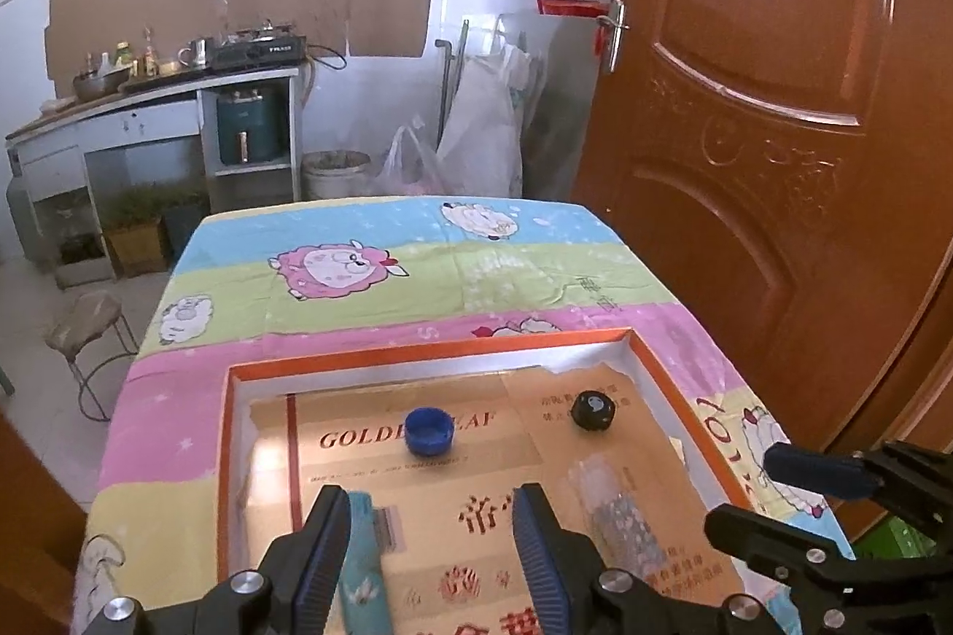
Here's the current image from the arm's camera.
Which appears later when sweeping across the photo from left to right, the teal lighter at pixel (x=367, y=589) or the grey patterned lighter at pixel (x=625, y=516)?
the grey patterned lighter
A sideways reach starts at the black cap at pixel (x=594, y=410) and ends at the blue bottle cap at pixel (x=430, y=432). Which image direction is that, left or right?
left
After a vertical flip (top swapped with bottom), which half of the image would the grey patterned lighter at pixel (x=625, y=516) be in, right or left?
right
